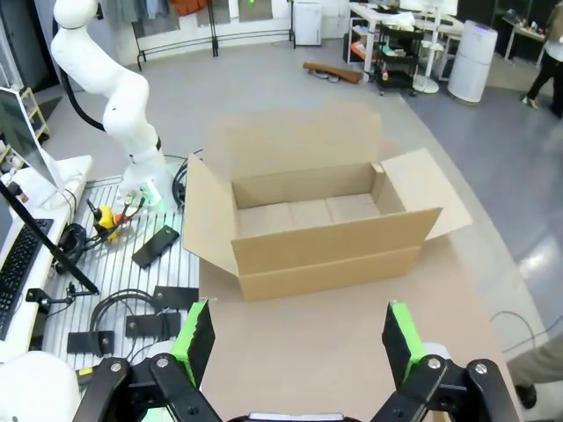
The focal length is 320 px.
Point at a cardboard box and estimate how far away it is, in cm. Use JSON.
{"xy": [310, 214], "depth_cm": 76.0}
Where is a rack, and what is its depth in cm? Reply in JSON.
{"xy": [398, 50], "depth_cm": 262.8}
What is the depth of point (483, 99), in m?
2.934
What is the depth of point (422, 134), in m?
2.428
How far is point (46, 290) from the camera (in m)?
0.784
